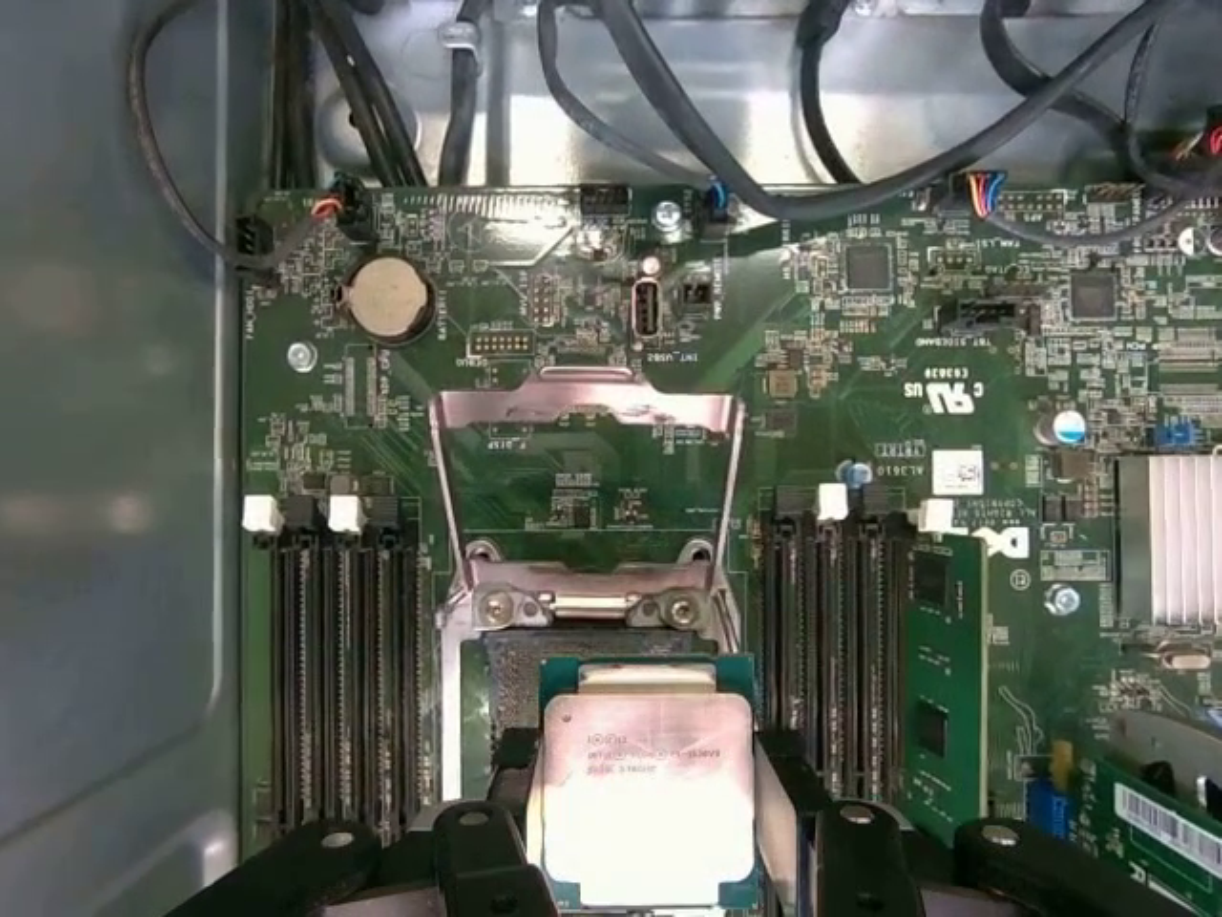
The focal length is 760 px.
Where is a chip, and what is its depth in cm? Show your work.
Location: (1093, 287)
Opposite edges: (1093, 270), (1093, 319)
Apparent size = 319 − 270 = 49 px
Real size ≈ 1.3 cm
Distance from the camera = focal length × real size / apparent size = 760 × 1.3 / 49 = 20.2 cm
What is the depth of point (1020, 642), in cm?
19.2
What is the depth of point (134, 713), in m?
0.156
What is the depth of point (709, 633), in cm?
18.9
